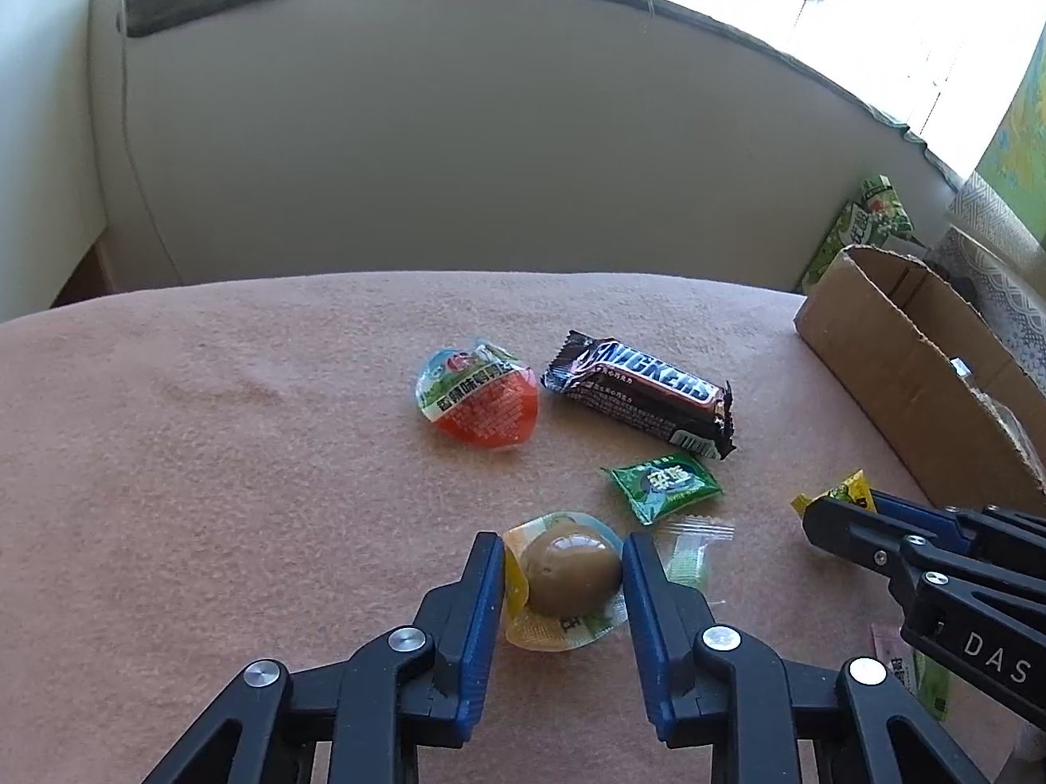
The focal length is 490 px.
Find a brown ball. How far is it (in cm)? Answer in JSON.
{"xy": [571, 568], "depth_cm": 10.7}
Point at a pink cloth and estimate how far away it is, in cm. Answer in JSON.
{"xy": [181, 486], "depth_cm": 12.1}
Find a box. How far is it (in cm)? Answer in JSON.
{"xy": [880, 317], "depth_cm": 21.2}
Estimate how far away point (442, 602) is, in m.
0.09
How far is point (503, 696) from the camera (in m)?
0.11
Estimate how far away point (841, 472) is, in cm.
20.4
